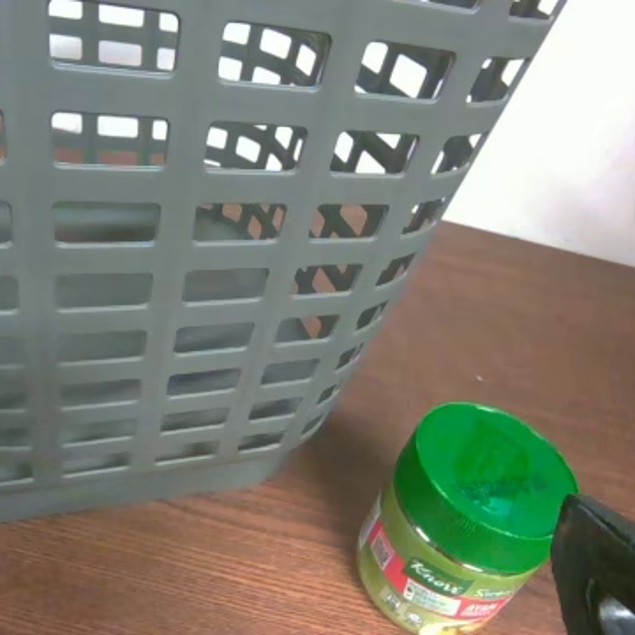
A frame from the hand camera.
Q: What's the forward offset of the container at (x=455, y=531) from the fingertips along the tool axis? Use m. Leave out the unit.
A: 0.083
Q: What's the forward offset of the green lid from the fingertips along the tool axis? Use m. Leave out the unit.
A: 0.099
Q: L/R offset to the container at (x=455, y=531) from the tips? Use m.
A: right by 0.070
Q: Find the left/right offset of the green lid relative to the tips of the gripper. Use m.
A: right by 0.083
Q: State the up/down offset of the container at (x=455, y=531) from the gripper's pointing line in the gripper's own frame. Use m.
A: down by 0.085
